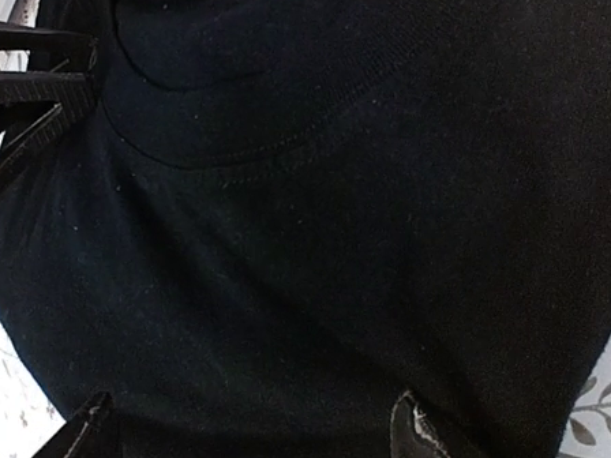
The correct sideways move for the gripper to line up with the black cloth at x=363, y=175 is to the right.
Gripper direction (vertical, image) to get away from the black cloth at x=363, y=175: down.
